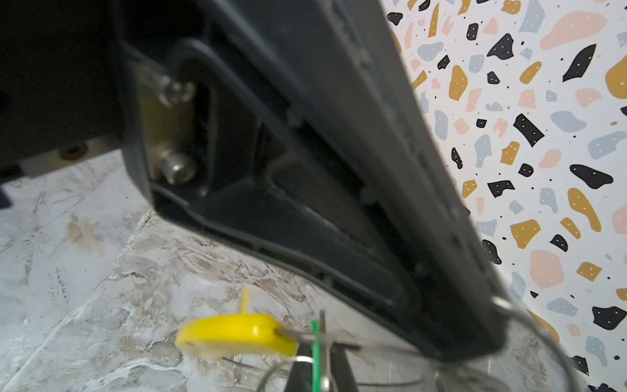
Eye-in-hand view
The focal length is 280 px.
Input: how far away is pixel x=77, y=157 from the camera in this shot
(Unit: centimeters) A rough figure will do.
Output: 7 centimeters
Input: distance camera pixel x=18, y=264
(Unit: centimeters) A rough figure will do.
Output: 32 centimeters
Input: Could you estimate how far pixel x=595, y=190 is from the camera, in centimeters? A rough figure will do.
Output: 41 centimeters
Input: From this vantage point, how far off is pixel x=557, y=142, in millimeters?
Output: 439 millimeters
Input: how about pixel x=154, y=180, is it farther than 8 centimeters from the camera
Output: No
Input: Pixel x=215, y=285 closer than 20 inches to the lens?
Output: Yes
